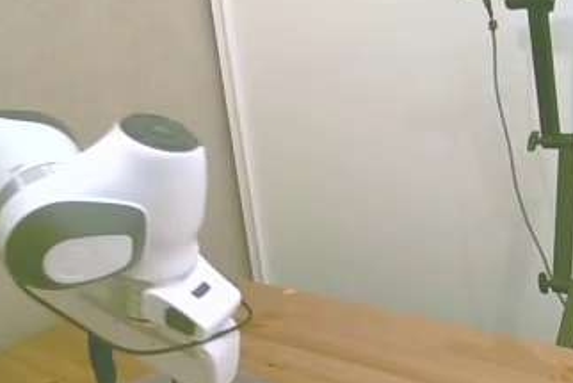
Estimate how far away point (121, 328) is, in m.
0.690
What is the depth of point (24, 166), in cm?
56.3
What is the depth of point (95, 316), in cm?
70.1
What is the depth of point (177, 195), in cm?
58.1
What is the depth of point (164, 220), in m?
0.586
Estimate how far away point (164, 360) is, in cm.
67.9
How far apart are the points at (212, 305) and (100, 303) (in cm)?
13.1
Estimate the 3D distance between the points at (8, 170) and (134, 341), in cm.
21.9
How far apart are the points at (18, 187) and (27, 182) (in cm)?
0.8
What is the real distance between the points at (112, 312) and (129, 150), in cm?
20.8
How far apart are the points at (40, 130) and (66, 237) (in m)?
0.132
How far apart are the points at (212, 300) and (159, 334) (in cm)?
7.3
